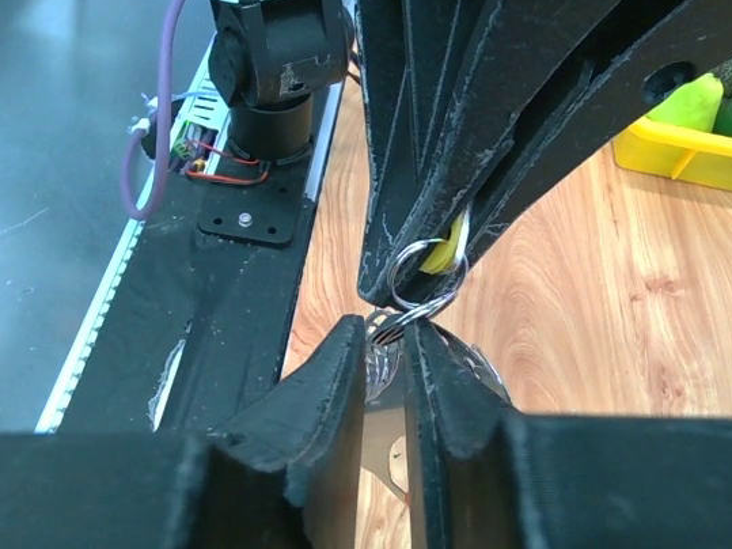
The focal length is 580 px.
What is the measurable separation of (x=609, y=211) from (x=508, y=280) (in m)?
0.129

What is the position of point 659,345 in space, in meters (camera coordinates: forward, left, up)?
(0.430, -0.221, -0.054)

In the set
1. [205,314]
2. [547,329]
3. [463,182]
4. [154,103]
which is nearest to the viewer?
[463,182]

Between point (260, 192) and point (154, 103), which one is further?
point (154, 103)

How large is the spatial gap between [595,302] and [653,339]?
0.050 m

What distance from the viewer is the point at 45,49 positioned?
51.5cm

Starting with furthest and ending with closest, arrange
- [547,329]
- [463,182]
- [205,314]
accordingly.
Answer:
[547,329], [205,314], [463,182]

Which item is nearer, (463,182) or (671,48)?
(671,48)

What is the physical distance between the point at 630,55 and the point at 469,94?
26 millimetres

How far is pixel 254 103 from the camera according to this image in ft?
1.247

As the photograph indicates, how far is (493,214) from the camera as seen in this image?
11.9 cm

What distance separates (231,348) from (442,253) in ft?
0.940

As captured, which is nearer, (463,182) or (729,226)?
(463,182)

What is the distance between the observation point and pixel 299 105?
425 mm

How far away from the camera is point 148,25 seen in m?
0.551

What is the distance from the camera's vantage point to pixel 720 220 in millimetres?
508

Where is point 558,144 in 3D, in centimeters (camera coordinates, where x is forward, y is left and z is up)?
(10.6, -3.6, 2.4)

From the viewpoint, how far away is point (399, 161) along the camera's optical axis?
136 mm

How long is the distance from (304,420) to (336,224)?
37.7 cm

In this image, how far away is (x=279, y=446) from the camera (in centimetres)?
7.3

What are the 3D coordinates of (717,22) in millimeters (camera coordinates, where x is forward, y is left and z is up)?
(83, -52, 37)

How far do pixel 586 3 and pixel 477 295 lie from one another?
0.361 meters

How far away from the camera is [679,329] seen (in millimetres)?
440
